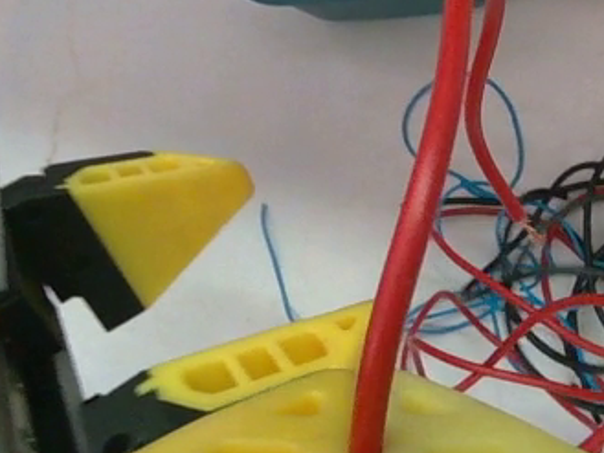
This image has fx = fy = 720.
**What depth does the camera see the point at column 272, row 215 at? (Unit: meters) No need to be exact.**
About 0.40m.

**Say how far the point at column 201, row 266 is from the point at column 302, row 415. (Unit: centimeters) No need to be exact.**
About 34cm.

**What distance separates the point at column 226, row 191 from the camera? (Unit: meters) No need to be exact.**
About 0.27m.

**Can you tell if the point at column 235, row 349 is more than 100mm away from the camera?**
Yes.

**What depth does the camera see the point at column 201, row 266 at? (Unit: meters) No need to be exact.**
About 0.42m.

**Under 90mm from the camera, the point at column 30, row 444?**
No.

